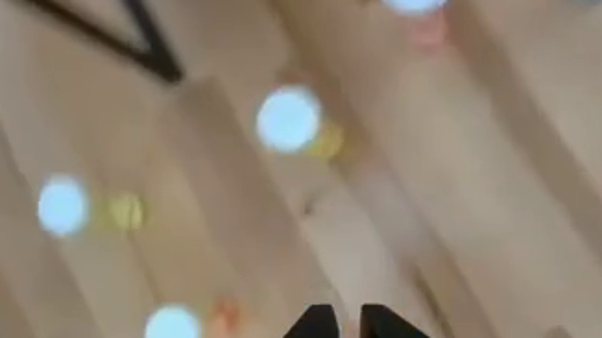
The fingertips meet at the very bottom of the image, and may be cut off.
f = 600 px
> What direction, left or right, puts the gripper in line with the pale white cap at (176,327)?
The pale white cap at (176,327) is positioned to the gripper's left.
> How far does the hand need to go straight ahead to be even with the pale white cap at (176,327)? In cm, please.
Along the gripper's pointing direction, the pale white cap at (176,327) lies ahead of the fingertips by 14.3 centimeters.
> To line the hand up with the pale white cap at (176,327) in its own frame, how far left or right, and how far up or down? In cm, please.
Aligning the claw with the pale white cap at (176,327) in gripper coordinates takes 6.7 centimeters to the left and 7.9 centimeters down.
